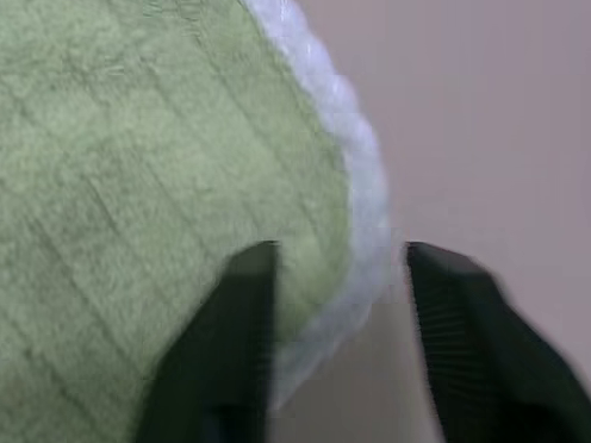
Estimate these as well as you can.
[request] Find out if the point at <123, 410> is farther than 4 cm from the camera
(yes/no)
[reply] yes
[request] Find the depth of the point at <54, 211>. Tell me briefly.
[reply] It's roughly 8.3 cm from the lens.
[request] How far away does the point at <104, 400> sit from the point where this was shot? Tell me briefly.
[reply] Looks like 8.4 cm.
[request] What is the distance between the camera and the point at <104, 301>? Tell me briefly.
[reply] 8.5 cm from the camera.
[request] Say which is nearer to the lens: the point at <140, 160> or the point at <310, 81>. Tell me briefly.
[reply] The point at <140, 160> is closer.
